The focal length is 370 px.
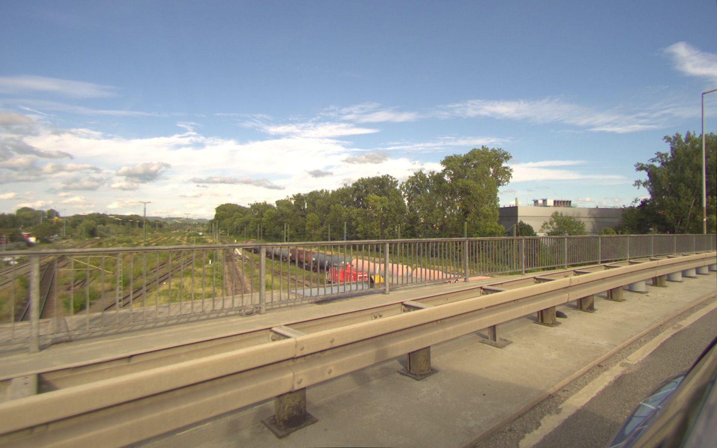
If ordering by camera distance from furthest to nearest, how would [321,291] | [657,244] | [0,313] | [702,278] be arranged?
[321,291] → [0,313] → [657,244] → [702,278]

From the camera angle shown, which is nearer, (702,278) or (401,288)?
(702,278)

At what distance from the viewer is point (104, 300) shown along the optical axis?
166 ft

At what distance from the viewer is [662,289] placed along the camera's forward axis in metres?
7.59

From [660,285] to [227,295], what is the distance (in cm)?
5376

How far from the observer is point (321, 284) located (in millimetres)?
61950

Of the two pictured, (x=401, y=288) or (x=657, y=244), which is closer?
(x=657, y=244)

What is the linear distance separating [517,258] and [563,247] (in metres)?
2.53

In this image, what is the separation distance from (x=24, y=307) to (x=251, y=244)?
57948 millimetres

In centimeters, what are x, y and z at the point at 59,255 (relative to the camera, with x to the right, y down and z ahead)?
(-305, 36, 385)

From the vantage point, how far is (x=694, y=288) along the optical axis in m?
7.90

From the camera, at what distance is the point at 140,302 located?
1912 inches

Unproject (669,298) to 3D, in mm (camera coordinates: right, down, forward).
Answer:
(5742, 1390, 6755)

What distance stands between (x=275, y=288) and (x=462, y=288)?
1201 inches

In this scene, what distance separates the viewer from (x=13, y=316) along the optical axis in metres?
40.9

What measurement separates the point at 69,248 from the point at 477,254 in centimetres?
749

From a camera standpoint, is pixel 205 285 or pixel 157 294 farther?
pixel 205 285

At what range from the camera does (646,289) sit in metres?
7.37

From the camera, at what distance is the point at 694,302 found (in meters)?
6.63

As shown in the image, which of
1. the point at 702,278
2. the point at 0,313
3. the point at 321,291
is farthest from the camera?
the point at 321,291

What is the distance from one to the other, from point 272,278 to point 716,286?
2676 inches

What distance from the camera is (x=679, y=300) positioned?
6.71m

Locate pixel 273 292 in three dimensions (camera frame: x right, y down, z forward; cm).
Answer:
(-1264, 1089, 5803)
